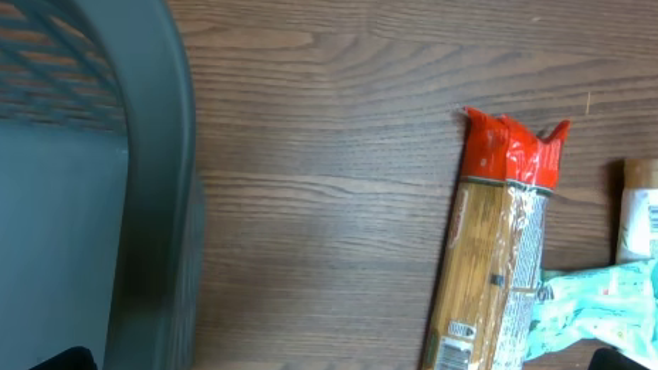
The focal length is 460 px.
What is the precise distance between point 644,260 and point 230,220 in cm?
35.3

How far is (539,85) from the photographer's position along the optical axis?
41.8cm

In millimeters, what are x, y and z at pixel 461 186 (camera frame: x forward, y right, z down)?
(393, 113, 1)

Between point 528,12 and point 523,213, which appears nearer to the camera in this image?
point 523,213

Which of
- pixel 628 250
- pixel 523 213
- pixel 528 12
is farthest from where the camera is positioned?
pixel 528 12

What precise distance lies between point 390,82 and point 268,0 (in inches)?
4.98

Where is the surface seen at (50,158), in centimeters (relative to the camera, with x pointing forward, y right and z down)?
(36.1, -21.7, -2.1)

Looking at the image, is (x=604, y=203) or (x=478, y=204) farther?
(x=604, y=203)

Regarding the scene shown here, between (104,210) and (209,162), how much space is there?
0.298 ft

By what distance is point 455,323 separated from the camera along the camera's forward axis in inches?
14.73

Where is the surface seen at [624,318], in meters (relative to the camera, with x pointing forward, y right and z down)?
(0.376, 0.249, 0.112)

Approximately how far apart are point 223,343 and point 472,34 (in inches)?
13.74

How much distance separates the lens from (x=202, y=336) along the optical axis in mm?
388

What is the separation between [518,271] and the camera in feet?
1.166

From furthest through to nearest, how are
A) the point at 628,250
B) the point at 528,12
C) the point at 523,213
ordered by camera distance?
the point at 528,12 > the point at 628,250 > the point at 523,213

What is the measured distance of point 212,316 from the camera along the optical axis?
389 millimetres

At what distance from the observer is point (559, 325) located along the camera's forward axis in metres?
0.377

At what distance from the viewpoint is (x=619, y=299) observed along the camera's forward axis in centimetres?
37.6

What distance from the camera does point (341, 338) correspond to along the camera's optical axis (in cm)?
39.6

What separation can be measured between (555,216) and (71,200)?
411mm

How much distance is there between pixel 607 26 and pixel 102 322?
50.8 centimetres

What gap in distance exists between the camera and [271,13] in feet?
1.329

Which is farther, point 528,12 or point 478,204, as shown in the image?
point 528,12
